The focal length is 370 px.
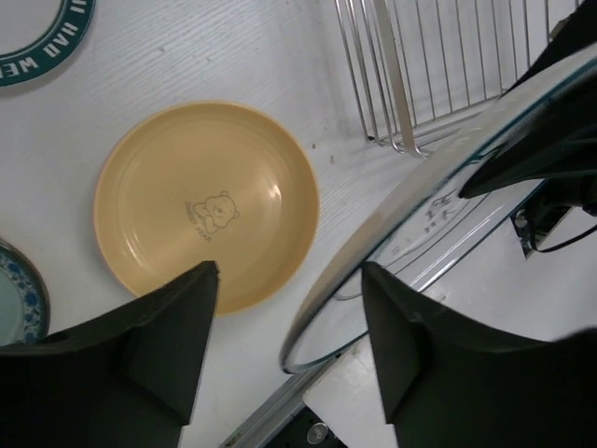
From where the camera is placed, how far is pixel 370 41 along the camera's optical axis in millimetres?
396

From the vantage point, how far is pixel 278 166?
361mm

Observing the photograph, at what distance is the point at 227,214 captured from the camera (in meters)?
0.363

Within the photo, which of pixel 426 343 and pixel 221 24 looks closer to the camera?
pixel 426 343

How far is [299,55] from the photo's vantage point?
0.374 m

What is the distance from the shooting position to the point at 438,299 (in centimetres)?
52.3

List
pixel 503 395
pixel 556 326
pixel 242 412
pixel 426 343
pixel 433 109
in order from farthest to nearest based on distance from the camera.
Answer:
pixel 556 326 → pixel 433 109 → pixel 242 412 → pixel 426 343 → pixel 503 395

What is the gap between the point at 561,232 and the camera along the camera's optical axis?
2.050ft

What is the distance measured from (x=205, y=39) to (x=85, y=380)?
0.342 meters

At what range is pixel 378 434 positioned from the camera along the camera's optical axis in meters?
0.521

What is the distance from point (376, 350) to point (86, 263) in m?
0.298

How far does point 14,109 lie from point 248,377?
0.339 meters

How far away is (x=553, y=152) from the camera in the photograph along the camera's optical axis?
0.145 metres

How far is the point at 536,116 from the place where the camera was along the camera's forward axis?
5.19 inches

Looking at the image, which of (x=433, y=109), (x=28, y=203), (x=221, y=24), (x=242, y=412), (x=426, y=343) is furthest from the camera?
(x=433, y=109)

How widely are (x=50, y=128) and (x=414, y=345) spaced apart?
33.3 centimetres

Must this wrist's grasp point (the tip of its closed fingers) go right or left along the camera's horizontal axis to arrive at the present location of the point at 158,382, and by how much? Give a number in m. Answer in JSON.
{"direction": "left", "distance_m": 0.030}

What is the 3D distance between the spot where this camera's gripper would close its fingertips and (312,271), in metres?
0.280

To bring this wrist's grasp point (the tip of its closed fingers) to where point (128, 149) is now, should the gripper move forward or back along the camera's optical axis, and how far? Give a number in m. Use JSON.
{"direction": "forward", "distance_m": 0.144}

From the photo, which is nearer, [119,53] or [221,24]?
[119,53]

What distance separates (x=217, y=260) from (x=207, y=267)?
0.234 meters

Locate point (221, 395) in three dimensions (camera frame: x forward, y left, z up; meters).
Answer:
(0.408, 0.089, -0.186)

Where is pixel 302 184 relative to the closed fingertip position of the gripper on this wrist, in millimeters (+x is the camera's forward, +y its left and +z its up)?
(215, -7, 61)

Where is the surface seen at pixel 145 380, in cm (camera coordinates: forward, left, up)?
(8.4, 3.6, -3.5)

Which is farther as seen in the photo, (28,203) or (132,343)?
(28,203)

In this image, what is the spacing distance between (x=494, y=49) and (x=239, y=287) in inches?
17.94

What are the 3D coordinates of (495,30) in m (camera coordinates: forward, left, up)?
(0.476, -0.257, 0.262)
